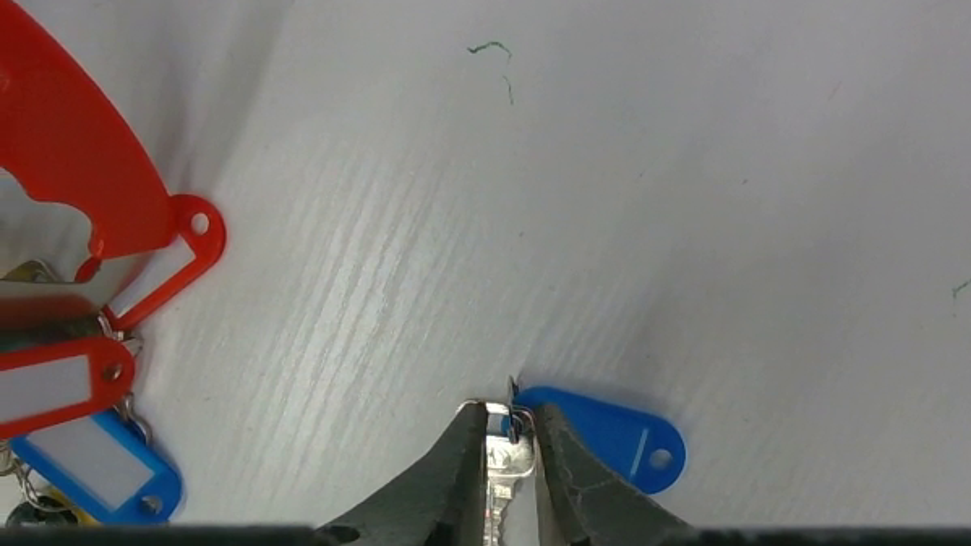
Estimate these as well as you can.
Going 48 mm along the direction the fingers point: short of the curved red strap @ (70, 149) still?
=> no
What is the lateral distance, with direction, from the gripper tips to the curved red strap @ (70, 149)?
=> left by 10 cm
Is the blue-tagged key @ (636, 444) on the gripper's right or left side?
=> right
